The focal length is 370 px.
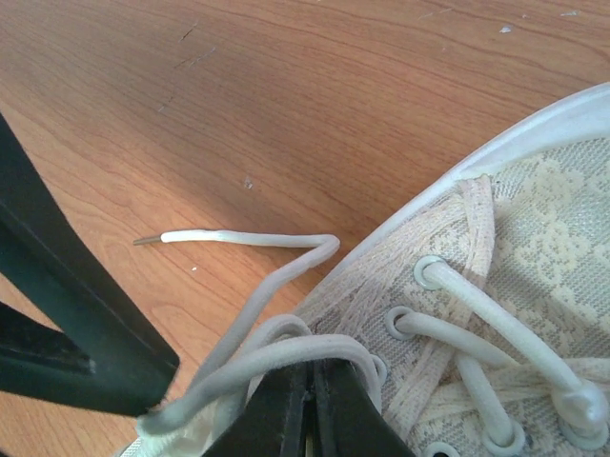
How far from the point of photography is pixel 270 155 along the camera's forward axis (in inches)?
7.45

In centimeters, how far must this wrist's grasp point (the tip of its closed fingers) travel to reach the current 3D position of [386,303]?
2.5

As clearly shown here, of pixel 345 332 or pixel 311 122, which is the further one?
pixel 311 122

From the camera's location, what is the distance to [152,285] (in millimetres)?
189

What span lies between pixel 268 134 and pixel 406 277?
0.403 ft

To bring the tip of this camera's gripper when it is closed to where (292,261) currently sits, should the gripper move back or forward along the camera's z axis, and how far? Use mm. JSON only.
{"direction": "forward", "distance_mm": 66}

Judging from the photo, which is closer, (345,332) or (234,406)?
(234,406)

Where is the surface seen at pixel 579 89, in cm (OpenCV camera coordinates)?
(10.8, -5.4, 14.5)

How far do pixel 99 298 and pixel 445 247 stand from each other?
80 mm

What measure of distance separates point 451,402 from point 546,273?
43mm

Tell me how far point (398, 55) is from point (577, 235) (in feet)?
0.406

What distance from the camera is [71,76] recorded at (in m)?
0.282

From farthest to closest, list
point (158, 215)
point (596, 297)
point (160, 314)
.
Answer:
point (158, 215) > point (160, 314) > point (596, 297)

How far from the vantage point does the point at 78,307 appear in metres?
0.067

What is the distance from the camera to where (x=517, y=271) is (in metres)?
0.100

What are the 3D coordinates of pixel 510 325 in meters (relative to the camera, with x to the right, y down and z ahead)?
(0.046, 0.022, 0.083)

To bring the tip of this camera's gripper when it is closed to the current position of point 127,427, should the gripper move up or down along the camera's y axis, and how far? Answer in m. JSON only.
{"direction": "down", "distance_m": 0.056}

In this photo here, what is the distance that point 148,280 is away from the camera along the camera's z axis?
0.626 feet

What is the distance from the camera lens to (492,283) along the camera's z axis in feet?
0.333

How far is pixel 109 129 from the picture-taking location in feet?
0.799

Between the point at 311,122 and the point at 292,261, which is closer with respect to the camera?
the point at 292,261

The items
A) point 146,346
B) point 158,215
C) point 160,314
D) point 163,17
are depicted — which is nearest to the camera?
point 146,346

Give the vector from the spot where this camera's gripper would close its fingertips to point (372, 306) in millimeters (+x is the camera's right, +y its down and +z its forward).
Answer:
(16, -13, 3)

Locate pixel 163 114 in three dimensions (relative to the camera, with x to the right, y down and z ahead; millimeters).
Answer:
(-87, -70, 229)

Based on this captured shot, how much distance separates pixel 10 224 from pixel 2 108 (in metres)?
0.328

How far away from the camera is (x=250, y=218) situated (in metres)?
0.181
